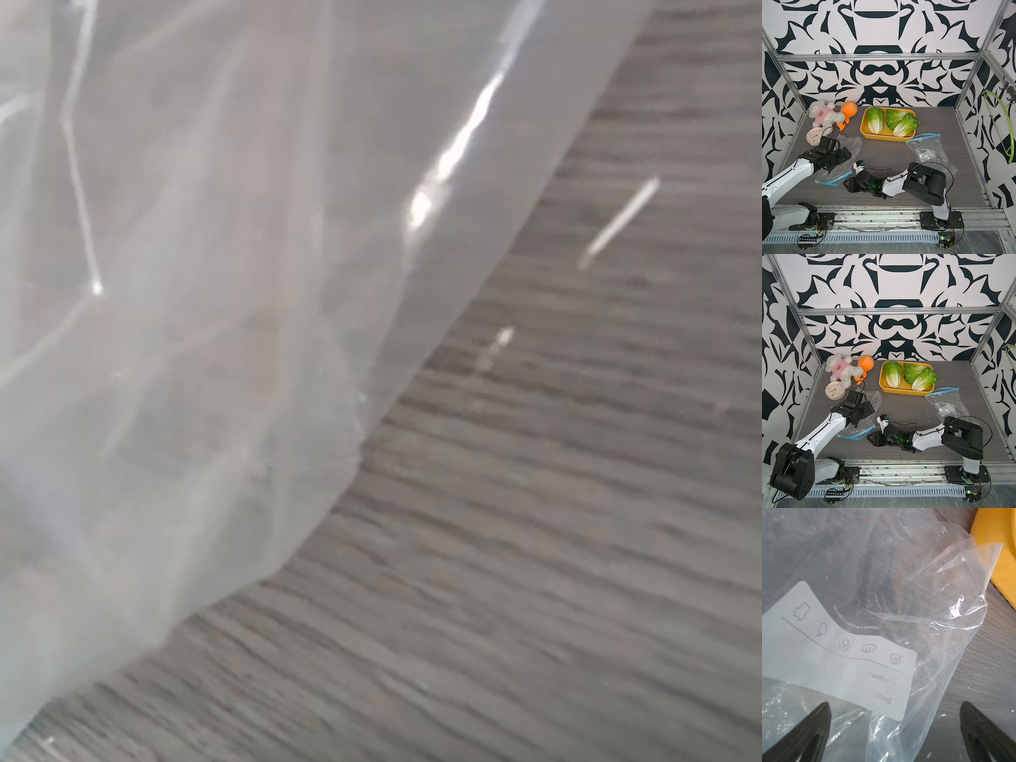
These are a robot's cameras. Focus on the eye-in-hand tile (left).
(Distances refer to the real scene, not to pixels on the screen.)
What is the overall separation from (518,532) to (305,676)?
32 mm

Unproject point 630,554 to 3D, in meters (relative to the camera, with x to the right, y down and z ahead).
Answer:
(0.024, 0.018, 0.103)

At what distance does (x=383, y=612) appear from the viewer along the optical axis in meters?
0.113

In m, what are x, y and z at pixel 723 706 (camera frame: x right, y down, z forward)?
(0.031, 0.030, 0.096)

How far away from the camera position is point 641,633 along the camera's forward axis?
0.101m

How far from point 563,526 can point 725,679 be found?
0.020 m

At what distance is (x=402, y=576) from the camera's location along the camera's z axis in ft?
0.369

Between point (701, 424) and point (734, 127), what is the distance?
28 mm

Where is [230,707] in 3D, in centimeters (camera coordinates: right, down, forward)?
(-2.0, 4.3, 11.9)

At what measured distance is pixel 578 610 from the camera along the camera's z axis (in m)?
0.104

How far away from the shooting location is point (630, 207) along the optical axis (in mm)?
111

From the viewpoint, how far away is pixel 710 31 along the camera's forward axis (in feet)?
0.369

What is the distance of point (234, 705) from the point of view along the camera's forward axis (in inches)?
4.68

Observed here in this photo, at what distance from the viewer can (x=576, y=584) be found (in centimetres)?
10.4

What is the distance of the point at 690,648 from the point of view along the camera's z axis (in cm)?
9.8
